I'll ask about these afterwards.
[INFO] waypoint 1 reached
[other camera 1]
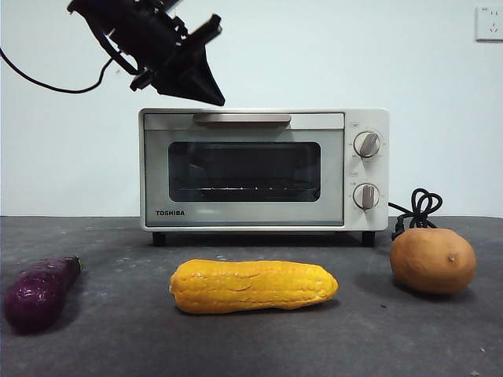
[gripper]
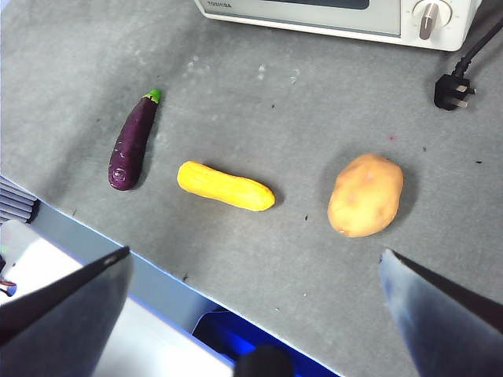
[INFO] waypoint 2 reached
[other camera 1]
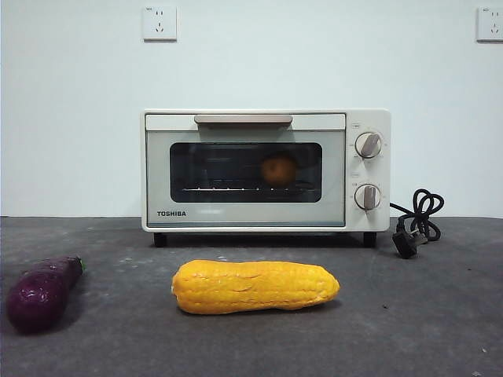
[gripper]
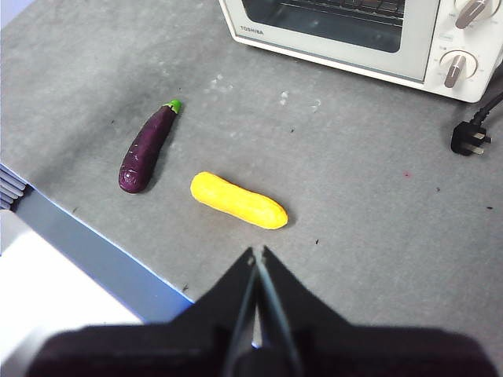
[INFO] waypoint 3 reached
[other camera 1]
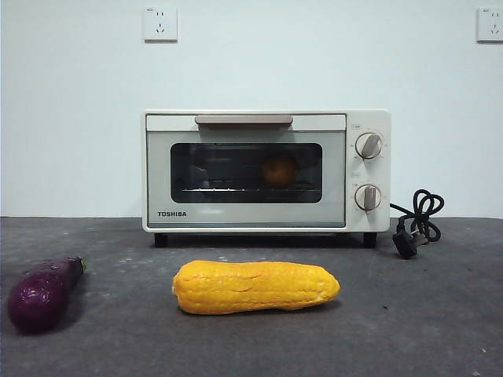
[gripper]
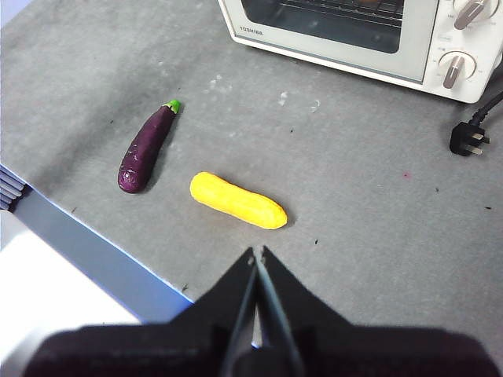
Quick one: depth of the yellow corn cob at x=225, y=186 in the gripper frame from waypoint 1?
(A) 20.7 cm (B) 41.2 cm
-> B
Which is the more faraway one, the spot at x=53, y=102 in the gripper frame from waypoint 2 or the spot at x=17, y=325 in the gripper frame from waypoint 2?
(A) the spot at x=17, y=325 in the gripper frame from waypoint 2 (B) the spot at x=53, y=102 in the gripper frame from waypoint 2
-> B
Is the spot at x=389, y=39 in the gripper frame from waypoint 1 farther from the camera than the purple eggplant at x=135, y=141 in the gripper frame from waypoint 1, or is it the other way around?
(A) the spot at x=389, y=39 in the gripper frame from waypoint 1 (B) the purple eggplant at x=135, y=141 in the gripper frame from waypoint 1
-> B
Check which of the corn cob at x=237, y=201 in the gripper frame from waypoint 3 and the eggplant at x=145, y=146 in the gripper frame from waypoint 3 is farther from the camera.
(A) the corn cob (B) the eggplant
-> B
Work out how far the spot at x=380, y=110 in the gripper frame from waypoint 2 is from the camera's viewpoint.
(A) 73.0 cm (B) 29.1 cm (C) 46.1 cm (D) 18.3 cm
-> C
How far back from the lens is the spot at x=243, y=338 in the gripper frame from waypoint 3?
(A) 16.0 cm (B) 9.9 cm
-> B
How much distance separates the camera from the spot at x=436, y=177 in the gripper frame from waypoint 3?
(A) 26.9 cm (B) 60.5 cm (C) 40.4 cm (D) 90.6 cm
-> C
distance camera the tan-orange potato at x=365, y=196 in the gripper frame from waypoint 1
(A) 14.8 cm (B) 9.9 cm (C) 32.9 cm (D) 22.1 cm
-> C
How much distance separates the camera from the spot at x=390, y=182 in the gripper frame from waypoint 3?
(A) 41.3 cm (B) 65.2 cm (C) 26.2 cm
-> A
